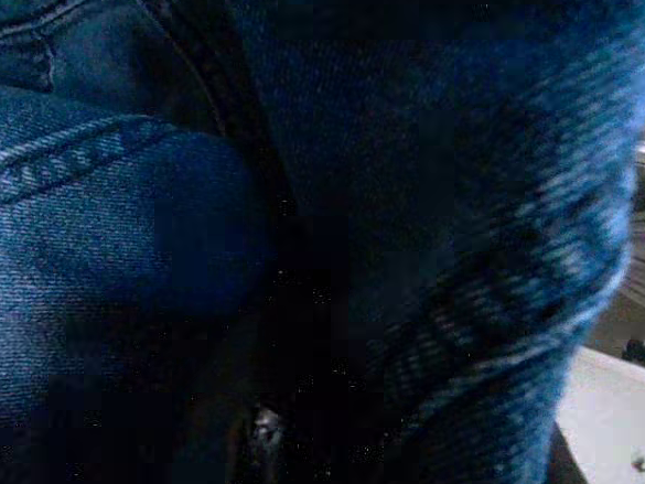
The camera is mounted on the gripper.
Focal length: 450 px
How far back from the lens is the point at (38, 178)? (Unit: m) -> It's roughly 0.072 metres from the lens.
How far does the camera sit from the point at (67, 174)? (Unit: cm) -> Roughly 7.3 centimetres.
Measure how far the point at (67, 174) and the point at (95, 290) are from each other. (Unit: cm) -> It's about 2.0 centimetres.
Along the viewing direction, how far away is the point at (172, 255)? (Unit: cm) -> It's roughly 7.7 centimetres from the lens.
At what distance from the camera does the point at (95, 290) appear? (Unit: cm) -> Roughly 7.4 centimetres from the viewpoint.
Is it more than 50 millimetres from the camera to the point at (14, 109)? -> yes
